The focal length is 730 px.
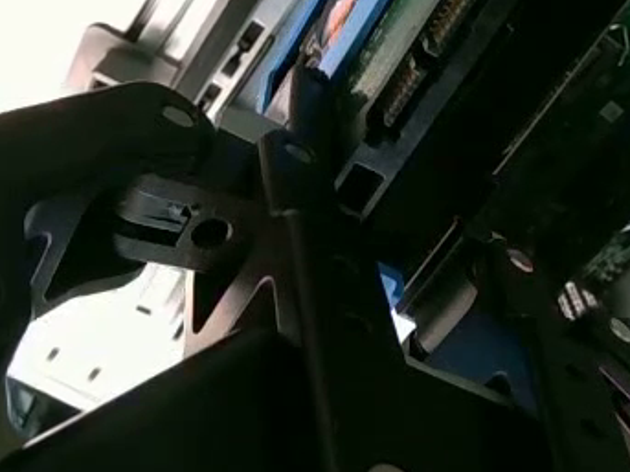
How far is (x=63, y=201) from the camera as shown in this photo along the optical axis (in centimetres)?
9.2

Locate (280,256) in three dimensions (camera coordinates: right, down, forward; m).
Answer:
(-0.005, 0.003, 0.095)

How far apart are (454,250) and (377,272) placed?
3.9 centimetres

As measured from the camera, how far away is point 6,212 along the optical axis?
81 mm

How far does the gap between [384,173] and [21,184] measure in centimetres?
6.3

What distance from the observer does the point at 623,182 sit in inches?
18.13

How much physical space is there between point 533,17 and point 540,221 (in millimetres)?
427

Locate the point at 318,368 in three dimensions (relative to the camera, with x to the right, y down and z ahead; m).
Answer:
(0.000, 0.014, 0.078)

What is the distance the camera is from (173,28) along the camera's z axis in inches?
18.52

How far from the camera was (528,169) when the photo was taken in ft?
1.642

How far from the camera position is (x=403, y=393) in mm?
81

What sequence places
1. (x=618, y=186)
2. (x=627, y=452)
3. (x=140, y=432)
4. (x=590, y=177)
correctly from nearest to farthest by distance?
(x=140, y=432), (x=627, y=452), (x=618, y=186), (x=590, y=177)

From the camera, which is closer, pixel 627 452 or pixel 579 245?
pixel 627 452

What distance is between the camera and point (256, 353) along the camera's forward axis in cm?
8.4

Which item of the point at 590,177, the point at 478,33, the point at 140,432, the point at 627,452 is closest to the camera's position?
the point at 140,432

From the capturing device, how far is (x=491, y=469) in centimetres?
8.4

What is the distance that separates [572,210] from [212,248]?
1.400 feet

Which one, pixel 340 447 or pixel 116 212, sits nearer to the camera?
pixel 340 447

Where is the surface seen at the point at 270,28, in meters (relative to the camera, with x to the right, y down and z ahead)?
(-0.018, -0.087, 0.300)

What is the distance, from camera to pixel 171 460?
2.68 inches

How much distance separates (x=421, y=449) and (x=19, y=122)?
64 mm

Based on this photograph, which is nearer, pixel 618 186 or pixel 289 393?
pixel 289 393

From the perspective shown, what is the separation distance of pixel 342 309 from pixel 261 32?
233 mm
